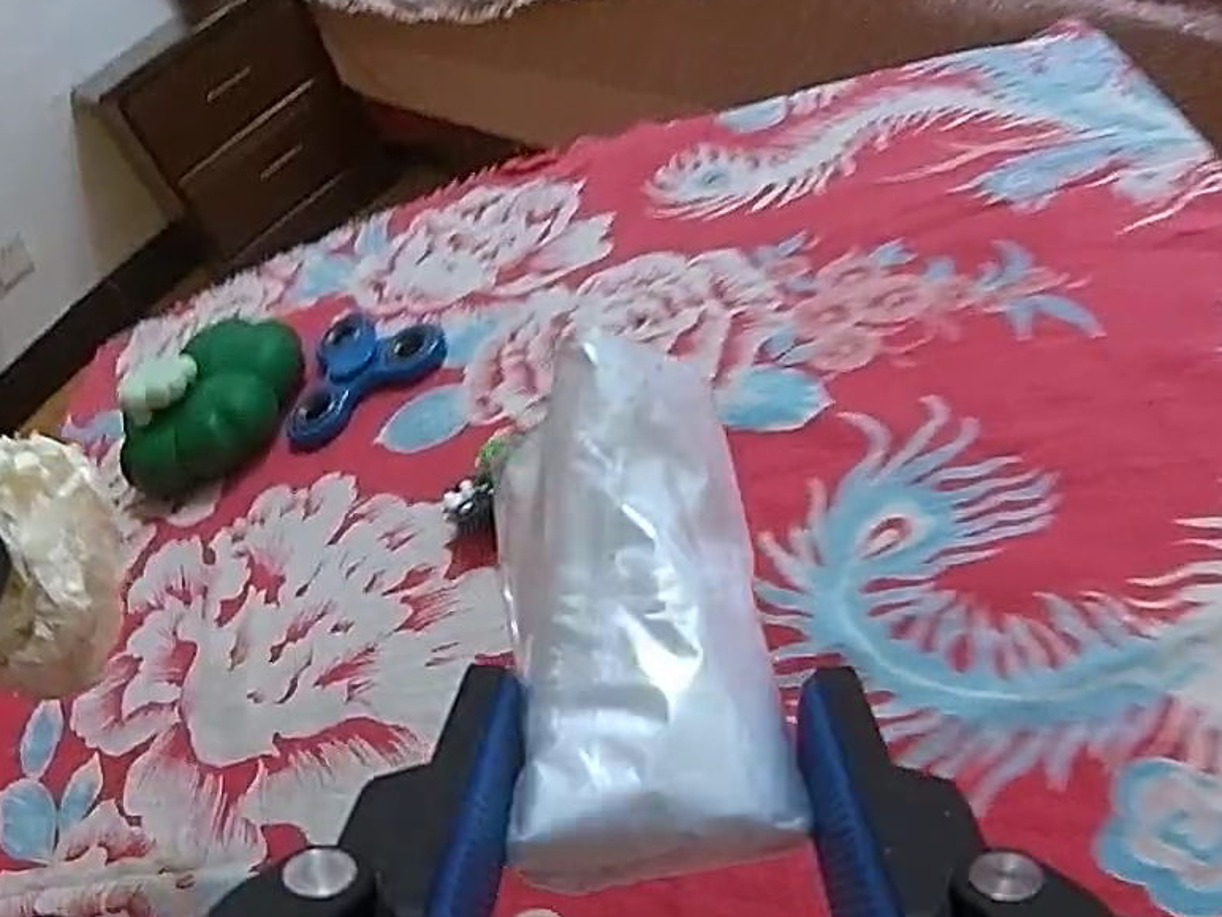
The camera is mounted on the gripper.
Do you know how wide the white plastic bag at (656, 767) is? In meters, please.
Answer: The white plastic bag at (656, 767): about 0.030 m.
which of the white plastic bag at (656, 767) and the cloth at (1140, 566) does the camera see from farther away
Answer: The cloth, I'd say.
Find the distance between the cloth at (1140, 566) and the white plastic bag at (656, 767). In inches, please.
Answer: 6.3 in
